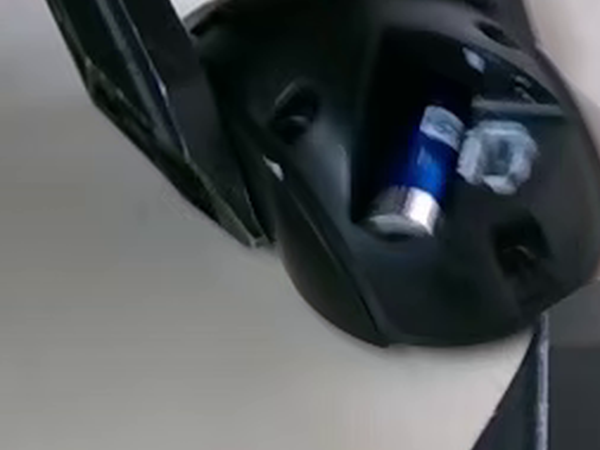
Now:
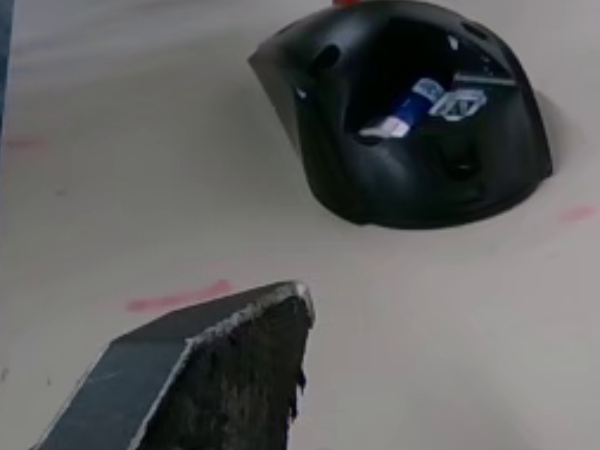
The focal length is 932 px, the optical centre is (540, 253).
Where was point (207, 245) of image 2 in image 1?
[177, 391]
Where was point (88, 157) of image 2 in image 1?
out of view
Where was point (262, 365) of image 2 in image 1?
on the gripper
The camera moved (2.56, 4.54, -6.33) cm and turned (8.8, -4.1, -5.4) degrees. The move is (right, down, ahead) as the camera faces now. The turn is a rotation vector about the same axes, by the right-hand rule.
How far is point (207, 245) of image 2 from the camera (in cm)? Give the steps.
Match in image 1: (177, 391)
Lens distortion: small
Without the rotation = (177, 391) rotated by (-8.8, 4.1, 5.4) degrees = (224, 504)
Disparity in y = 504 - 245 = 259 px
Pixels from centre = 504 - 253 = 251 px
Depth = (focal length · move down - pixels from centre · move ahead) / disparity = (932 · 4.54 - 251 · (-6.33)) / 259 = (4231.28 - (-1588.83)) / 259 = 5820.11 / 259 = 22.5 cm
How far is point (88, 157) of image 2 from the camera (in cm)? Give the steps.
Match in image 1: out of view, so can't triangulate
Depth by eye ≈ 26.0 cm
